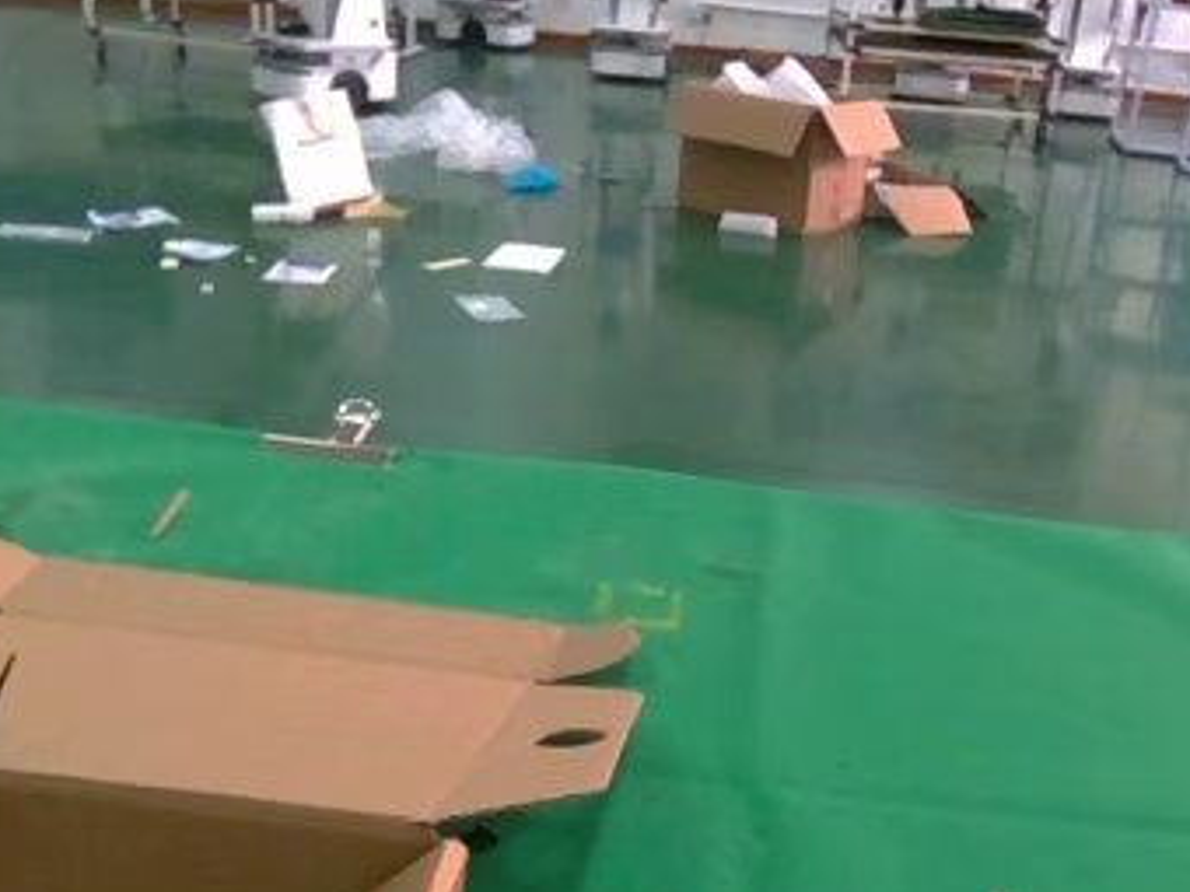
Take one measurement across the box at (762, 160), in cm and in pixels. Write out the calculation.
True size ≈ 55.0 cm
Edge pixels: (680, 152), (864, 171)
Apparent size = sqrt((864 - 680)^2 + (171 - 152)^2) = 185 px
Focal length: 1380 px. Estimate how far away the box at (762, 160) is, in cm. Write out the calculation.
Depth = focal length * true size / apparent size = 1380 * 55.0 / 185 = 410.3 cm
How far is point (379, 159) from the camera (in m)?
4.447
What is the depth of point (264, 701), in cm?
49.6
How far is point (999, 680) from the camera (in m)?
0.588
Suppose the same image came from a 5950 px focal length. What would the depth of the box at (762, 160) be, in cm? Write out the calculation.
Depth = focal length * true size / apparent size = 5950 * 55.0 / 185 = 1768.9 cm
